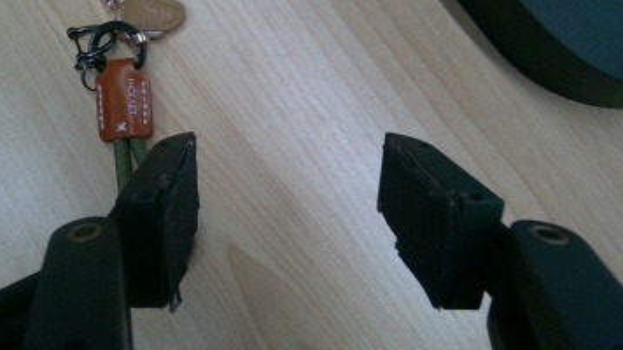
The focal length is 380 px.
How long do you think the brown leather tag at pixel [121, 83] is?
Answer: 0.037 metres.
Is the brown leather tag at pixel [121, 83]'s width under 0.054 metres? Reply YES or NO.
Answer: YES.
